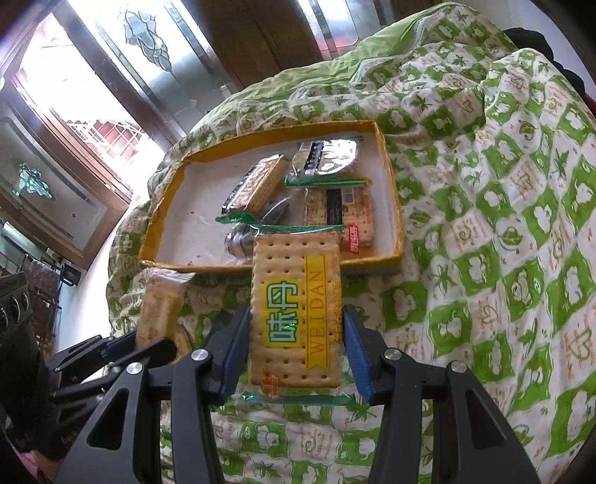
1. Depth of point (433, 313) from the viewer, in centimetres? Roughly is fine. Return JSON.
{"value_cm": 14}
2. Find a tan biscuit packet. Give the pixel, then the depth in centimetres. Return JSON.
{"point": [161, 308], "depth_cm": 14}
3. Find any snack packets. Give the pixel, then the depth in centimetres. Return JSON.
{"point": [338, 210], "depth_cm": 21}
4. Tell me: the cracker packet at (297, 308) or point (258, 115), which is nearer the camera? Return JSON.
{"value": "cracker packet at (297, 308)"}
